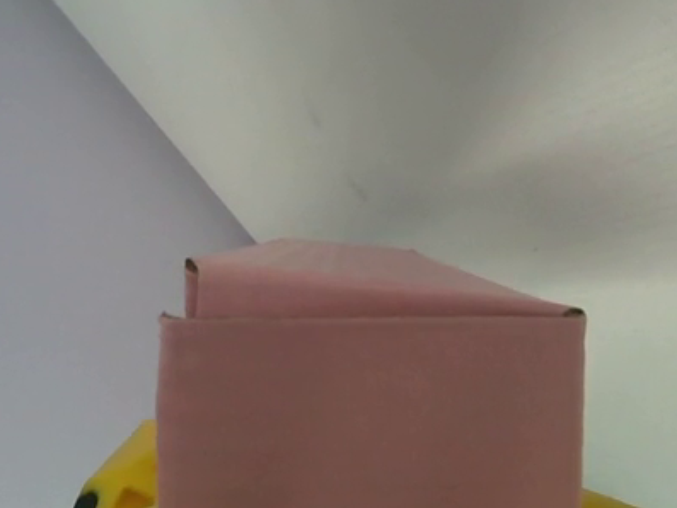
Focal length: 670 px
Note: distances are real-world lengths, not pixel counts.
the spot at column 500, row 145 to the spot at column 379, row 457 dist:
8.0 in
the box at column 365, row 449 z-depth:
2.5 in
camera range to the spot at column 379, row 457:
2.5 in
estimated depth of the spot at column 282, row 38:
13.0 in
